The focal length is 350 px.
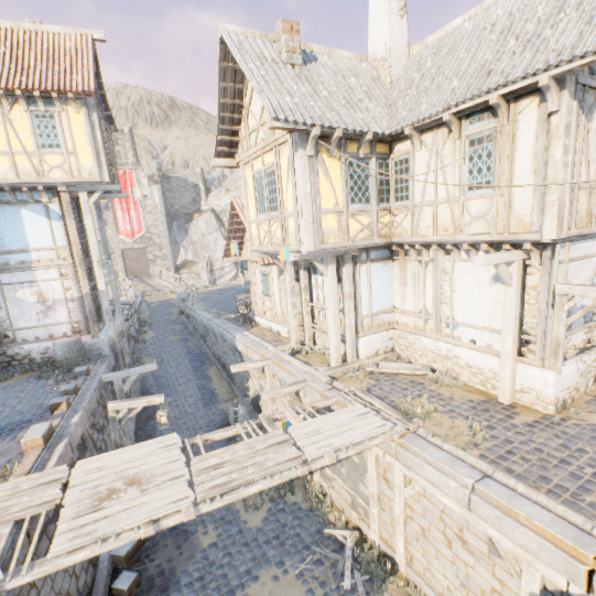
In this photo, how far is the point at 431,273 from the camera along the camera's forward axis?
10510mm

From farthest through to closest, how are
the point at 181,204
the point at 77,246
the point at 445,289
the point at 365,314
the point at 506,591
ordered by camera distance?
the point at 181,204 → the point at 77,246 → the point at 365,314 → the point at 445,289 → the point at 506,591

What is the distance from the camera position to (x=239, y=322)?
19.0 metres

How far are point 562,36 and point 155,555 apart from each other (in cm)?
1451

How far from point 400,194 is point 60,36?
1478 centimetres

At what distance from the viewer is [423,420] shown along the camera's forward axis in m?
8.07

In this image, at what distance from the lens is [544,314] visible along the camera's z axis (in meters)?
7.82

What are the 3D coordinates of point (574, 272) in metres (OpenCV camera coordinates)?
(6.48, -0.58, 8.04)

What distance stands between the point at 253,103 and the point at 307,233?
14.7 feet

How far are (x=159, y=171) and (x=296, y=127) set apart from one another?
1751 inches

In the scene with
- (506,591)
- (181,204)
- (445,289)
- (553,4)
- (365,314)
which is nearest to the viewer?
(506,591)

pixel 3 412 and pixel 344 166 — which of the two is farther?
pixel 3 412

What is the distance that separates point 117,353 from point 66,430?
660 cm

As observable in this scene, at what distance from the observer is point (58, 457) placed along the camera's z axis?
788cm

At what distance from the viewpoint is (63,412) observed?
32.4 ft

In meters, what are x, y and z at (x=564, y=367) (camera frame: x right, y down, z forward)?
(6.27, 1.64, 7.99)

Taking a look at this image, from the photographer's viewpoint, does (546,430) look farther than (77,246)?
No

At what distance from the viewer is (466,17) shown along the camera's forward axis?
9.92m

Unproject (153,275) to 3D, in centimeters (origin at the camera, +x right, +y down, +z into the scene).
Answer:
(-1933, -288, 4839)

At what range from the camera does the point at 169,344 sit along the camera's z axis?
2261 cm

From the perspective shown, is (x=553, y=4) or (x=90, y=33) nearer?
(x=553, y=4)

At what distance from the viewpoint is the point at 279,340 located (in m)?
15.3

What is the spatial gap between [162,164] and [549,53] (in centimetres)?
8620
